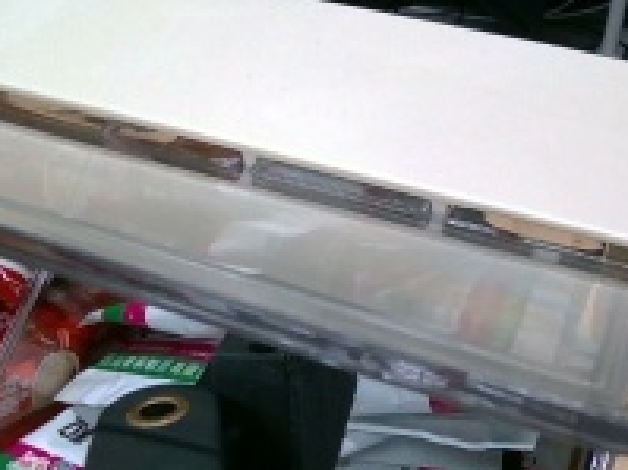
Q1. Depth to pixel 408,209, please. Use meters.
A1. around 0.129 m

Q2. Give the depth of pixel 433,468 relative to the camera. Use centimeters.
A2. around 15.4 cm

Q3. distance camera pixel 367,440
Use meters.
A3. around 0.153 m

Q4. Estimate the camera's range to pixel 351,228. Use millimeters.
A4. around 119 mm

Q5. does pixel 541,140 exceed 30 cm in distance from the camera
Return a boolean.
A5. false

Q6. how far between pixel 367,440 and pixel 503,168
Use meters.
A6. around 0.068 m

